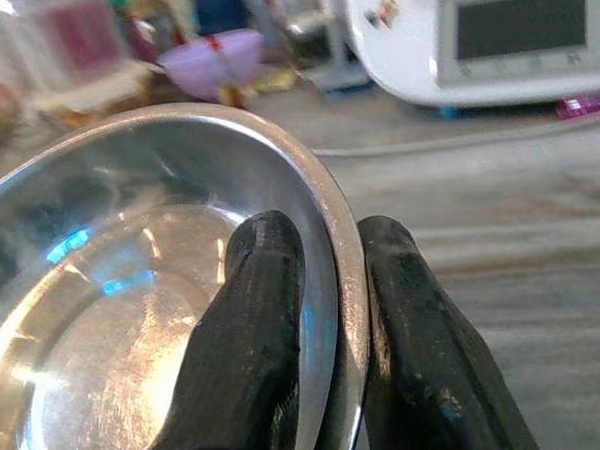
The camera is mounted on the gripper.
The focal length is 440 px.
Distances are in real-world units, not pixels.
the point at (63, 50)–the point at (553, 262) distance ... 23.7 inches
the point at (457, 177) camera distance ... 11.5 inches
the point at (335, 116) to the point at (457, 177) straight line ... 6.6 inches
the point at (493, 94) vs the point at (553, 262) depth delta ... 4.2 inches
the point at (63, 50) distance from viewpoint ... 21.7 inches
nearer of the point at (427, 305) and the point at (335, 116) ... The point at (427, 305)
